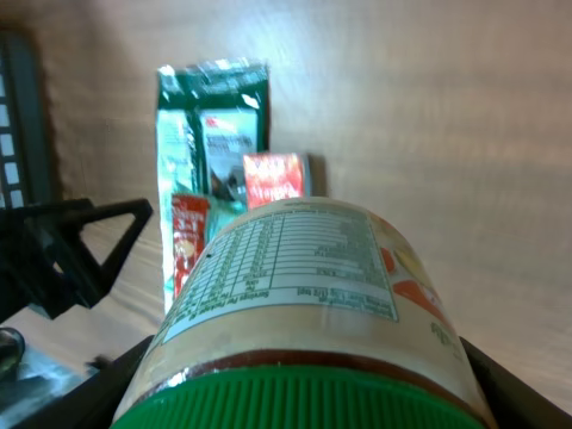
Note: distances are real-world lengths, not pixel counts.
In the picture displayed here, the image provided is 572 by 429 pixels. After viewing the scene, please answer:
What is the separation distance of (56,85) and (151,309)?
31.2 cm

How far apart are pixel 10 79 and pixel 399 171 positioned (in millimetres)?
497

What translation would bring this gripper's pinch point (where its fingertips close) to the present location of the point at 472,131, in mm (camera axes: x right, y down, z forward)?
(126, -93, 168)

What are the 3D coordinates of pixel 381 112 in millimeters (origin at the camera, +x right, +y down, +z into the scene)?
(74, -78, 294)

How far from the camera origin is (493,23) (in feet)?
0.795

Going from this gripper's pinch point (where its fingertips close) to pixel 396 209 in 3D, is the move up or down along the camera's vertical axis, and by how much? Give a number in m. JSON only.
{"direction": "up", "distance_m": 0.039}

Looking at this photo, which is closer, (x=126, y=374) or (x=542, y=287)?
(x=126, y=374)

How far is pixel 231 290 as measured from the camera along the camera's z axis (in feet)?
0.220

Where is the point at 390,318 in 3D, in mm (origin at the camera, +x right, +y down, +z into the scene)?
(17, 17, 61)

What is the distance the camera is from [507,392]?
2.52 inches

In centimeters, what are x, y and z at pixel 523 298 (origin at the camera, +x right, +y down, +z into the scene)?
(17.1, 6.1, 26.8)

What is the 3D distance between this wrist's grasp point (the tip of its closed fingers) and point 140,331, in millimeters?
493

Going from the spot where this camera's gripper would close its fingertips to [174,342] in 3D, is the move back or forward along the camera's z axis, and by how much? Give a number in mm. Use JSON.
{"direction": "back", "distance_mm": 30}

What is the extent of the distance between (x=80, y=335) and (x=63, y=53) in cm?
41.2

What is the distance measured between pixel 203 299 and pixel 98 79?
474mm

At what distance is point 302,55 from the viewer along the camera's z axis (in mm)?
318

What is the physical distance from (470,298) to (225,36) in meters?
0.307

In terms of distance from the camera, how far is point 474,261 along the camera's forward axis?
28.1cm

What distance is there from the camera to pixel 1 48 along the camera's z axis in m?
0.488

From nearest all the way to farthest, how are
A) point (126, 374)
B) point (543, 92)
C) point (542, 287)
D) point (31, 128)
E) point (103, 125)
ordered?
1. point (126, 374)
2. point (543, 92)
3. point (542, 287)
4. point (103, 125)
5. point (31, 128)

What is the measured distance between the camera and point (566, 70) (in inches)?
8.96

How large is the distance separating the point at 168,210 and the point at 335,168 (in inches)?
7.76

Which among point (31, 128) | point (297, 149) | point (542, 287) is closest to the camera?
point (542, 287)

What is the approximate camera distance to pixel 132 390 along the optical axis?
2.54 inches

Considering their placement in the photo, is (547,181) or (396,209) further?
(396,209)

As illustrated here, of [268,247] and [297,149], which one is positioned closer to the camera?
[268,247]

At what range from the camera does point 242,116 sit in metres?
0.349
